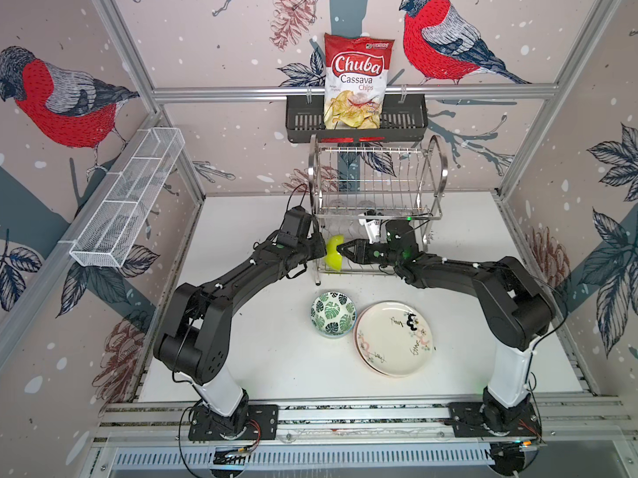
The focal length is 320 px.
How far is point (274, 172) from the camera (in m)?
1.22
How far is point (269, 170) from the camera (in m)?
1.21
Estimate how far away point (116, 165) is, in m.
0.81
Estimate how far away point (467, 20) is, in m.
0.84
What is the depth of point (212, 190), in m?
1.26
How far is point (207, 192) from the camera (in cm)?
126.9
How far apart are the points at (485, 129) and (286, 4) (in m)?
0.73
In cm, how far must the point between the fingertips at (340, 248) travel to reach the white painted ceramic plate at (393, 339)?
28.3
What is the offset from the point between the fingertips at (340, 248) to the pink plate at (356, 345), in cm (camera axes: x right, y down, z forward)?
4.2, 24.5, -8.8
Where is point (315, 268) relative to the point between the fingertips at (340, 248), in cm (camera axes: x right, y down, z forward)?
-7.1, 6.1, 1.6
